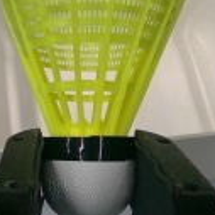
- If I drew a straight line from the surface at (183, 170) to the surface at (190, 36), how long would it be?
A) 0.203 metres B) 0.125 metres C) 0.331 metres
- C
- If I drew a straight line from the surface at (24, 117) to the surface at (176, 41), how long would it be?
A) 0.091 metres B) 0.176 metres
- B
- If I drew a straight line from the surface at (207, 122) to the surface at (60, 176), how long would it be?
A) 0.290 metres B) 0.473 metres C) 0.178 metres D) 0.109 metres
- A
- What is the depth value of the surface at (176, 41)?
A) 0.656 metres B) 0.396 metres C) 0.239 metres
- B
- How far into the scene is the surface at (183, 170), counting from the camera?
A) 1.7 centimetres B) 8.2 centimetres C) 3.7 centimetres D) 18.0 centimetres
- B
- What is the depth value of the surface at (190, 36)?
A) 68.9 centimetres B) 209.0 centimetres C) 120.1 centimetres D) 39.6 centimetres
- D
